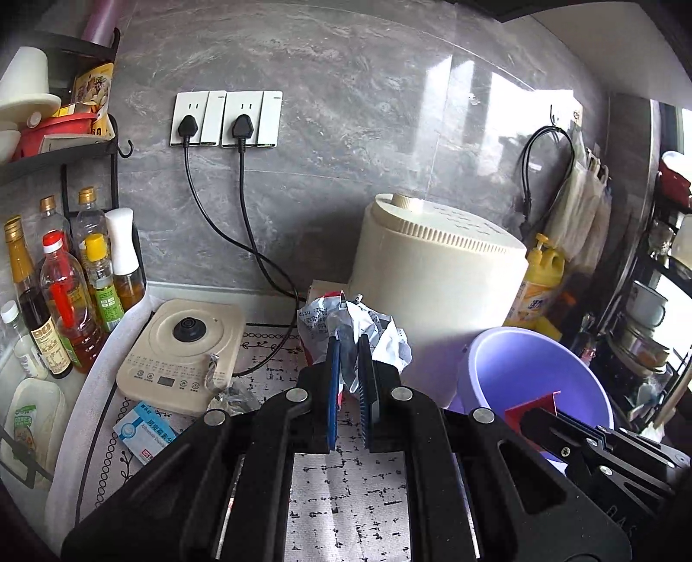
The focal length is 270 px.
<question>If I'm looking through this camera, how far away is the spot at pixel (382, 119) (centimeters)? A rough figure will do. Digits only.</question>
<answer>36</answer>
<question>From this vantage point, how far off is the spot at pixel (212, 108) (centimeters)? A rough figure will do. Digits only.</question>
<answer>30</answer>
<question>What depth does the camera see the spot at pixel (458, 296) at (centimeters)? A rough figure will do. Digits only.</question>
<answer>24</answer>
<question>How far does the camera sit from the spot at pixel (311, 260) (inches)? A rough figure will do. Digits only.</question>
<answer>18</answer>
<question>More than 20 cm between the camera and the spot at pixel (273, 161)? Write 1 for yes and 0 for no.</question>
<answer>1</answer>
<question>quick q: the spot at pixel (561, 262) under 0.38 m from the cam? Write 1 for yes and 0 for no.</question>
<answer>0</answer>
